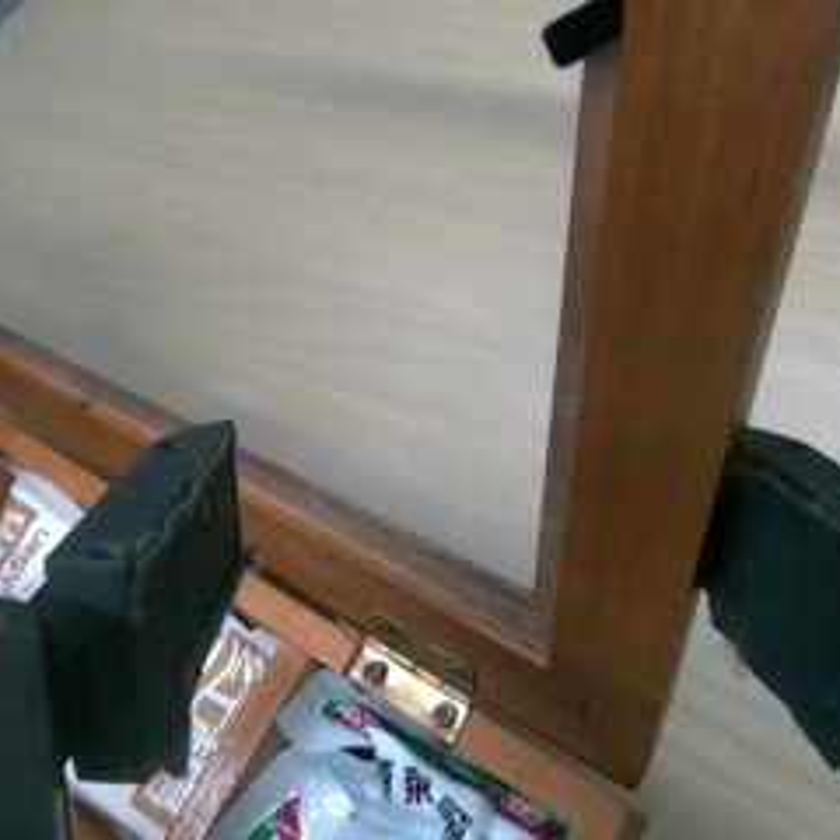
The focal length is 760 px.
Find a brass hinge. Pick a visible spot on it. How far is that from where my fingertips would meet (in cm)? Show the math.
Where the fingertips would meet: pixel (461, 463), depth ≈ 11.2 cm
Brass hinge: pixel (404, 673), depth ≈ 14.1 cm
Ahead = object depth - fingertip depth = 14.1 - 11.2 = 2.9 cm
Right of the fingertips ≈ -0.8 cm
Down from the fingertips ≈ 4.1 cm
Straight-line distance = sqrt(ahead^2 + right^2 + down^2) = sqrt(2.9^2 + (-0.8)^2 + 4.1^2) = 5.1 cm
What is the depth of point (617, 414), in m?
0.077
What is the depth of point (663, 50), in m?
0.060
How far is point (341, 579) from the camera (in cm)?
15.2
